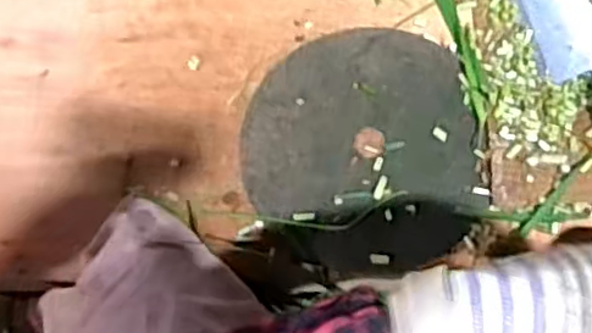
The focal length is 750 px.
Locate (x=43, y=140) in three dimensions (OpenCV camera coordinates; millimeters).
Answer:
(-208, -22, 644)

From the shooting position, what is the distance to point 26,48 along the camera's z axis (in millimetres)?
672

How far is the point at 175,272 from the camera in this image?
52.9cm

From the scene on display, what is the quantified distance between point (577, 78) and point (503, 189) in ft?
0.37

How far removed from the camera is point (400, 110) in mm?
614

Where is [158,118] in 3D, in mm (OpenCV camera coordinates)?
(-114, -40, 640)

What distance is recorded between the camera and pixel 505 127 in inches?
23.23

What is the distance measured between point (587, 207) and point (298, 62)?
0.27m

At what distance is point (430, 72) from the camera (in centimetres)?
62.0

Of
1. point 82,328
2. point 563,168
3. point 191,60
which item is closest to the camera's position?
point 82,328

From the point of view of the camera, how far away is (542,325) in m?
0.30

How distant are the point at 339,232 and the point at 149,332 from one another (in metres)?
0.17

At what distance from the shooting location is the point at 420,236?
58.4cm

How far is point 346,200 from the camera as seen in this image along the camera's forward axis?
59.5cm

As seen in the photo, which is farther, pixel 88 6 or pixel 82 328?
pixel 88 6

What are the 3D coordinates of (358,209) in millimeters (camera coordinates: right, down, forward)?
(50, 34, 592)

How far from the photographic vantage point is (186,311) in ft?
1.68

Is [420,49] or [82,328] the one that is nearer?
[82,328]

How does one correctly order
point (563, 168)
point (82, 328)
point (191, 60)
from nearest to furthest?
point (82, 328) < point (563, 168) < point (191, 60)

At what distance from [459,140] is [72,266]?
1.048 ft

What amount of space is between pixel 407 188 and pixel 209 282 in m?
0.17

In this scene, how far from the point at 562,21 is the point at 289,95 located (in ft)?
0.77
